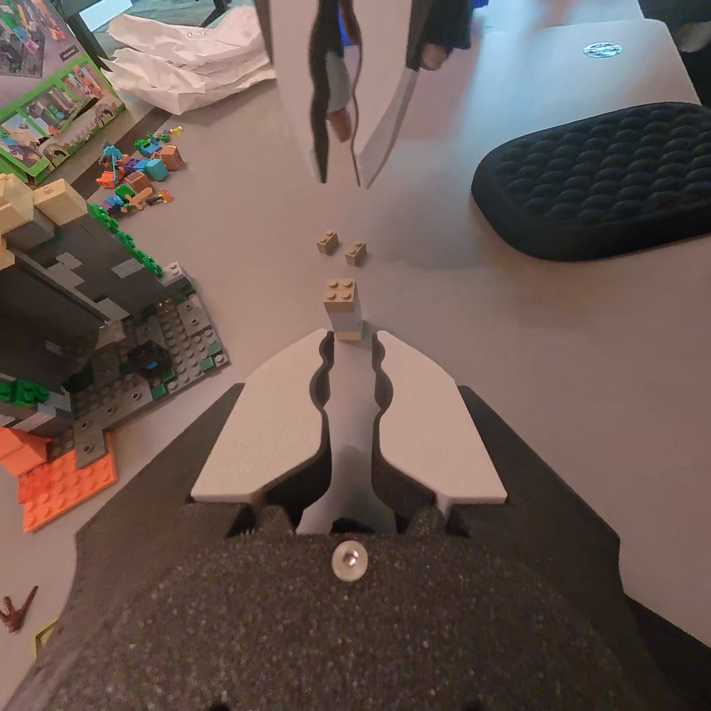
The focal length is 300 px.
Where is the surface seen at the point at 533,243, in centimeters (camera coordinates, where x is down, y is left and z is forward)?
(-7.3, -11.6, 19.4)

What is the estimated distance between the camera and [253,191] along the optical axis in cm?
28.6

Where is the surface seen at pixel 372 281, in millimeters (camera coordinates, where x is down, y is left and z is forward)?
(-52, -12, 211)

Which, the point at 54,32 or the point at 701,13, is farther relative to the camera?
the point at 701,13

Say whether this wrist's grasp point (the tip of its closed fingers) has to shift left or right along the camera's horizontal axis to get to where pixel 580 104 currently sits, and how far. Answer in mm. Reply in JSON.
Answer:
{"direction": "right", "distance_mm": 211}

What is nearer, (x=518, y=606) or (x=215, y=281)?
(x=518, y=606)

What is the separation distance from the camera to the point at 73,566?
5.88 inches

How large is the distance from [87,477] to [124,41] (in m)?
0.599

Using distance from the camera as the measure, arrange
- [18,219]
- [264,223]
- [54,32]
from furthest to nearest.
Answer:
[54,32]
[264,223]
[18,219]

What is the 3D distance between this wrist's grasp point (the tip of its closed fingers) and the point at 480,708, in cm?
12.0

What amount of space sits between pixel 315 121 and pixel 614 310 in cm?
20.1

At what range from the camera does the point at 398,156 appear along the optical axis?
0.280 metres

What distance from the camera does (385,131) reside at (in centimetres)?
15.2

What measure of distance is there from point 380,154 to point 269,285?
0.376 feet

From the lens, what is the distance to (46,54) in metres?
0.350

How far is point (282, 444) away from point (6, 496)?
0.216 m

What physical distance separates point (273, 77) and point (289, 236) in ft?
1.085

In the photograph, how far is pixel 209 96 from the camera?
37.1cm

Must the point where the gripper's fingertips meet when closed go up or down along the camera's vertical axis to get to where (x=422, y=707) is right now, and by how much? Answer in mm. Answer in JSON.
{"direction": "down", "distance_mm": 52}

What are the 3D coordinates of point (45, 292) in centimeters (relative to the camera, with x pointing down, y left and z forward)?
(-3.8, 18.9, 18.2)

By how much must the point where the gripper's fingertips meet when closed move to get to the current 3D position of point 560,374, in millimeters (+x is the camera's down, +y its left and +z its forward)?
(20, -112, 17)

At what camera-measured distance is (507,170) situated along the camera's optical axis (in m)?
0.219

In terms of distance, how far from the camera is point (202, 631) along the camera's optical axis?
41 millimetres

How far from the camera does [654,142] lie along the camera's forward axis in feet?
0.683

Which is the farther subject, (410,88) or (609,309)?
(609,309)

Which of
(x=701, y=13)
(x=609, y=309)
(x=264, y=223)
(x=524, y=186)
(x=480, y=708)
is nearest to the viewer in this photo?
(x=480, y=708)

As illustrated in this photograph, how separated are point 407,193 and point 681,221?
0.179 meters
